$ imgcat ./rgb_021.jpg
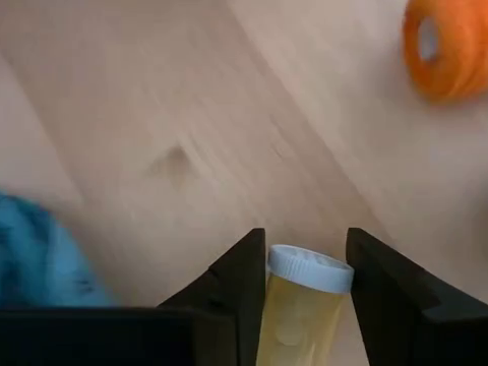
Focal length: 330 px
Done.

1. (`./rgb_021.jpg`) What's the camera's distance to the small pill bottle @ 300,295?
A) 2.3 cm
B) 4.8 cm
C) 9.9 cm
C)
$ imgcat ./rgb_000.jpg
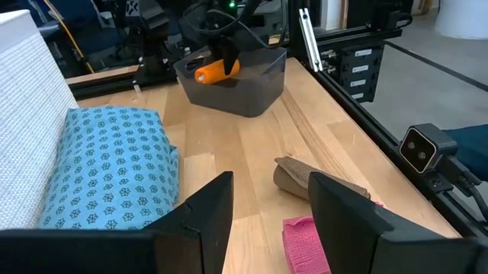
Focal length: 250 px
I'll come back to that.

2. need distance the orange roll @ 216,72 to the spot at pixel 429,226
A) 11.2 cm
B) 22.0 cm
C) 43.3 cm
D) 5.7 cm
C)
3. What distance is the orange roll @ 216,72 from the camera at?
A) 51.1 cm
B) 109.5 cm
A)
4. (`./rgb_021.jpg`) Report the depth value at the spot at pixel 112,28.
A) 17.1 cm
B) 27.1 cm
A)
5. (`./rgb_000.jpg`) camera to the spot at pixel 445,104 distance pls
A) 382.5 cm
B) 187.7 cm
B)
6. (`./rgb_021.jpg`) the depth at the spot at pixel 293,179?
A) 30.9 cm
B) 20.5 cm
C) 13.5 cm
C)
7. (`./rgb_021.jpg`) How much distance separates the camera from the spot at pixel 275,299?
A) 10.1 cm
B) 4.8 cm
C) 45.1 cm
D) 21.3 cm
A)
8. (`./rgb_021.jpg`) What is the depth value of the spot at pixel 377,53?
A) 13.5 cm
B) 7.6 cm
A)
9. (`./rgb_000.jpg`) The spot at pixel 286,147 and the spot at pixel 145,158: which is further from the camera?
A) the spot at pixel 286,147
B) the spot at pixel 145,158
A)
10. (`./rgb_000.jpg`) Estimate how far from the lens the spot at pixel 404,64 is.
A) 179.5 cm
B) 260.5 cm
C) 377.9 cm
B)
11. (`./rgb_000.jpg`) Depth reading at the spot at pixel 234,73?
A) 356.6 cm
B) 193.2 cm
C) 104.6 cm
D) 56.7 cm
D)
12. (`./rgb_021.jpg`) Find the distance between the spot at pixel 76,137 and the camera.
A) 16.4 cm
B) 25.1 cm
A)
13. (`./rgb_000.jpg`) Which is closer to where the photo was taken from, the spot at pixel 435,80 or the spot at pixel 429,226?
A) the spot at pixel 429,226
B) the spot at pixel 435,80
A)
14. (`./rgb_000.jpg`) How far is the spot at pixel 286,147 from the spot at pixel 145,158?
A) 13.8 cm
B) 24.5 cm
B)
